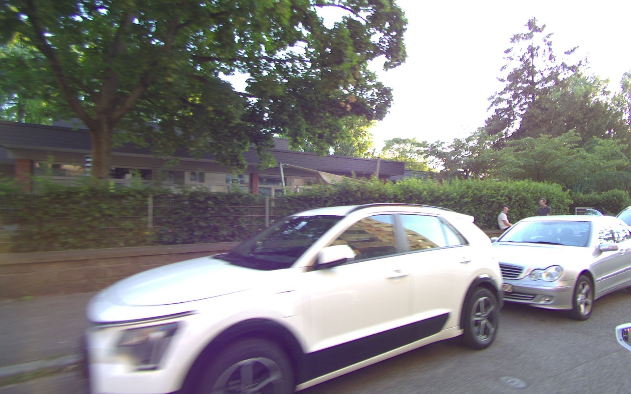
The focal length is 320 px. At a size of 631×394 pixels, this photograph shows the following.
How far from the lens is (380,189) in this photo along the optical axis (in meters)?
9.67

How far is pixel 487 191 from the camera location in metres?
12.3

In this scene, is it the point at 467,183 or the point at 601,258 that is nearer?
the point at 601,258

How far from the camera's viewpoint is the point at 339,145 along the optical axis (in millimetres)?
54481

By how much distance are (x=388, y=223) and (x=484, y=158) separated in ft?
47.2

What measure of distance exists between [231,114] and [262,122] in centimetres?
349

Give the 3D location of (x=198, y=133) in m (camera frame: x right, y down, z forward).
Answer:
(-2.84, -1.49, 7.65)

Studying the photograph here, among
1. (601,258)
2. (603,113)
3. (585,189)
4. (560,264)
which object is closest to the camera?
(560,264)

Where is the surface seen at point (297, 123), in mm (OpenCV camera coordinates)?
(-636, -2285, 10107)

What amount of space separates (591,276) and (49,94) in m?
9.80

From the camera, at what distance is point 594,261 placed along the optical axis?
4.81 m

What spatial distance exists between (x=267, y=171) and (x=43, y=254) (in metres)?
10.8

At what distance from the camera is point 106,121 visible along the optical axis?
7.03 meters

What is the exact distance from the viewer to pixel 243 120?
1083 centimetres

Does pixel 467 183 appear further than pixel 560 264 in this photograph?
Yes

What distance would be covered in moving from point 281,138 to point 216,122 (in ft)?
41.1

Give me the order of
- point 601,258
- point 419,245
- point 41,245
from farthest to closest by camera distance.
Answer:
point 41,245 > point 601,258 > point 419,245

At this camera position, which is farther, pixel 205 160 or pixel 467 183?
pixel 205 160

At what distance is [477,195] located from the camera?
12041 millimetres

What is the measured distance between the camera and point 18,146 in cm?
1090

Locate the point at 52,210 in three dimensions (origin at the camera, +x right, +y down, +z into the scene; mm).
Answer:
(-4780, 203, 5835)

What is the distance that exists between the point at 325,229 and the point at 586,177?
3009 cm

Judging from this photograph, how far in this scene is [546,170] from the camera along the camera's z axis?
67.4 ft
